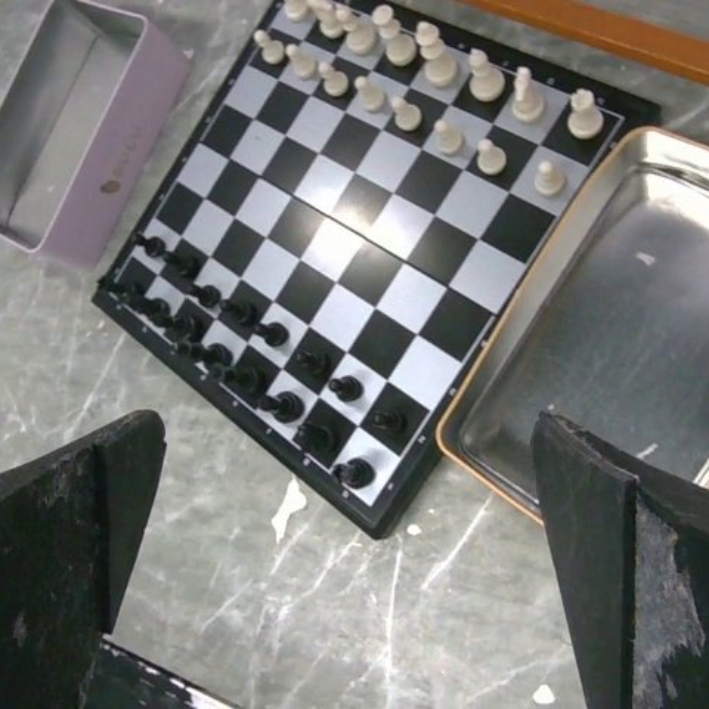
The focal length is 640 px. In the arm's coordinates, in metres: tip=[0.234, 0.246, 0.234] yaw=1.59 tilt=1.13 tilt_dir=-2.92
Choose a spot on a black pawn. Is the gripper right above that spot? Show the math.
Black pawn: pixel (347, 387)
Going straight down, the gripper lands at: (519, 467)
Error right in the picture ≈ -0.092 m
Error up in the picture ≈ 0.045 m
Picture right, in the arm's axes = (cos(yaw), sin(yaw)) = (cos(1.59), sin(1.59)) = (-0.019, 1.000)
Picture up, in the arm's axes = (-sin(yaw), cos(yaw)) = (-1.000, -0.019)
Move = error right · picture right + error up · picture up = -0.092 · (-0.019, 1.000) + 0.045 · (-1.000, -0.019) = (-0.043, -0.093) m
Target = tip + move = (0.234, 0.246) + (-0.043, -0.093) = (0.191, 0.153) m
Distance to move = √((-0.043)² + (-0.093)²) = 0.102 m
Lined up (within 0.02 m)? 0.102 ≥ 0.02, so no
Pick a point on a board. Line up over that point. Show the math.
Board: pixel (356, 244)
Going straight down, the gripper lands at: (519, 467)
Error right in the picture ≈ -0.090 m
Error up in the picture ≈ 0.136 m
Picture right, in the arm's axes = (cos(yaw), sin(yaw)) = (cos(1.59), sin(1.59)) = (-0.019, 1.000)
Picture up, in the arm's axes = (-sin(yaw), cos(yaw)) = (-1.000, -0.019)
Move = error right · picture right + error up · picture up = -0.090 · (-0.019, 1.000) + 0.136 · (-1.000, -0.019) = (-0.134, -0.093) m
Target = tip + move = (0.234, 0.246) + (-0.134, -0.093) = (0.100, 0.153) m
Distance to move = √((-0.134)² + (-0.093)²) = 0.163 m
Lined up before the move (within 0.02 m)? 0.163 ≥ 0.02, so no
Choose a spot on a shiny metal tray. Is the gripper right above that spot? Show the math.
Shiny metal tray: pixel (696, 266)
Going straight down, the gripper lands at: (519, 467)
Error right in the picture ≈ 0.096 m
Error up in the picture ≈ 0.101 m
Picture right, in the arm's axes = (cos(yaw), sin(yaw)) = (cos(1.59), sin(1.59)) = (-0.019, 1.000)
Picture up, in the arm's axes = (-sin(yaw), cos(yaw)) = (-1.000, -0.019)
Move = error right · picture right + error up · picture up = 0.096 · (-0.019, 1.000) + 0.101 · (-1.000, -0.019) = (-0.103, 0.094) m
Target = tip + move = (0.234, 0.246) + (-0.103, 0.094) = (0.131, 0.340) m
Distance to move = √((-0.103)² + 0.094²) = 0.139 m
Lined up (within 0.02 m)? 0.139 ≥ 0.02, so no
